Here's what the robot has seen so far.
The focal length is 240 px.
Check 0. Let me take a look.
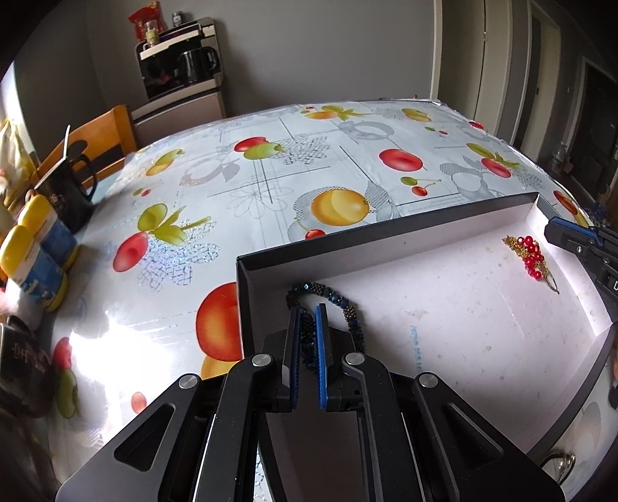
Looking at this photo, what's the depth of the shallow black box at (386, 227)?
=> 14.0 centimetres
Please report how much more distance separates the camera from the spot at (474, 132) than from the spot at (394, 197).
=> 12.9 centimetres
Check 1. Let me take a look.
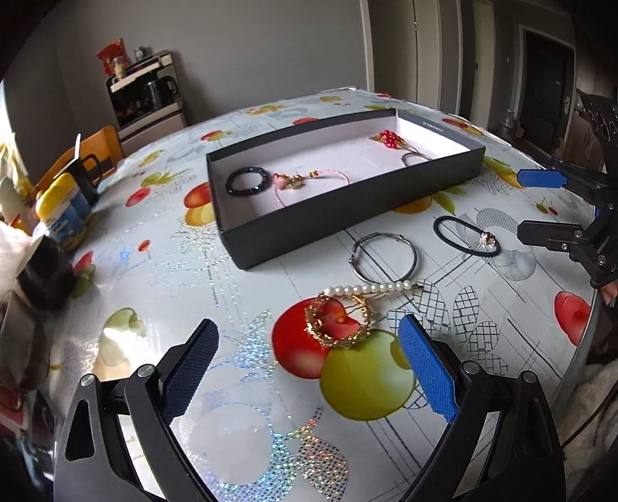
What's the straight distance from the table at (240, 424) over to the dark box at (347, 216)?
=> 16.0 centimetres
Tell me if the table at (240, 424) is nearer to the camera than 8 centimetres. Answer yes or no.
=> No
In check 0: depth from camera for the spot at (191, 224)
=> 21.5 centimetres
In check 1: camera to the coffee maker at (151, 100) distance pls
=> 83.0 centimetres
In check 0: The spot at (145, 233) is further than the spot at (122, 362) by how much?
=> 8.9 centimetres
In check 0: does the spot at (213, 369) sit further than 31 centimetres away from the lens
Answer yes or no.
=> No
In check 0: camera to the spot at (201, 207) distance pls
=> 23.2 centimetres
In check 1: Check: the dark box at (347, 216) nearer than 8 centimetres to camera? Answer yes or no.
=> No
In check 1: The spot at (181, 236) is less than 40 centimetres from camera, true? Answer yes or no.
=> Yes
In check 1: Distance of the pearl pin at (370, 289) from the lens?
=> 13.7 centimetres
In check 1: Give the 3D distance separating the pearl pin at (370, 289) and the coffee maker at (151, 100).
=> 137.2 centimetres
